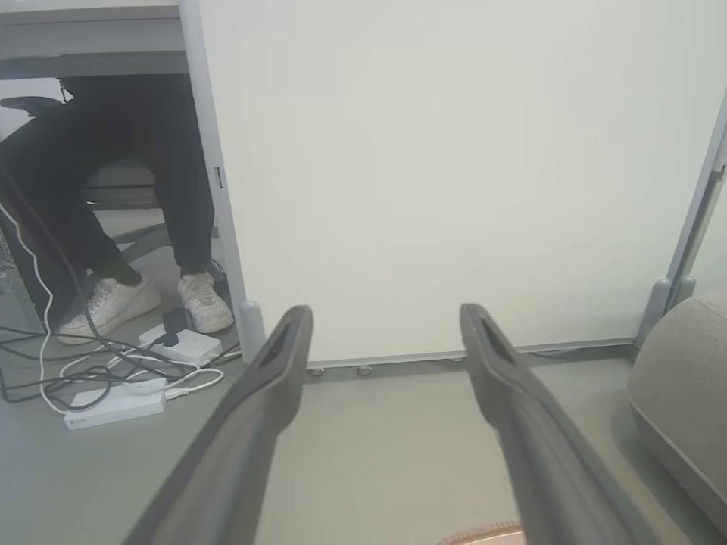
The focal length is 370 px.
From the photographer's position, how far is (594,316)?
0.868m

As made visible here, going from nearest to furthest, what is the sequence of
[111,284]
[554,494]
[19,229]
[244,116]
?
[554,494] → [244,116] → [19,229] → [111,284]

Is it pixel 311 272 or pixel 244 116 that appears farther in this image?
pixel 311 272

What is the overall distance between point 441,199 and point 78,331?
1114 millimetres

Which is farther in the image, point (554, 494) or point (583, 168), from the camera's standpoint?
point (583, 168)

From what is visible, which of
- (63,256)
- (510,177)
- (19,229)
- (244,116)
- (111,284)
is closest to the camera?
(244,116)

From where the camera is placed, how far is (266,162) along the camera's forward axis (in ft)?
2.215

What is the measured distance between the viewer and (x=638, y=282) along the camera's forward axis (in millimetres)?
836

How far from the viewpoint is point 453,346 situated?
867 millimetres

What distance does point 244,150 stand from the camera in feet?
2.182

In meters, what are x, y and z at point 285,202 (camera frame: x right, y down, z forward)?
(-0.143, -0.130, 0.706)

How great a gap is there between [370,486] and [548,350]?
557 mm

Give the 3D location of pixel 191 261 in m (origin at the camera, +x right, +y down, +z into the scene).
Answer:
(-0.530, -0.033, 1.187)

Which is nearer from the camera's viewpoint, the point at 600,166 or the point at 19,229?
the point at 600,166

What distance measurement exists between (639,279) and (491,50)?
0.635m

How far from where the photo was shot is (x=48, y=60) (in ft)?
2.688

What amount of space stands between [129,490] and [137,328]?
631mm

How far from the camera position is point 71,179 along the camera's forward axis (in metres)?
1.096

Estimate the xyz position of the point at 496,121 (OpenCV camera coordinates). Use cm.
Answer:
(24.3, -27.7, 66.8)

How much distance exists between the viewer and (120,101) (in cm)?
107.2

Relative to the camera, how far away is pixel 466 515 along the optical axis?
0.584 meters

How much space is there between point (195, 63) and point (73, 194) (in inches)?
29.84

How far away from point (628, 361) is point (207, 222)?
4.153 feet
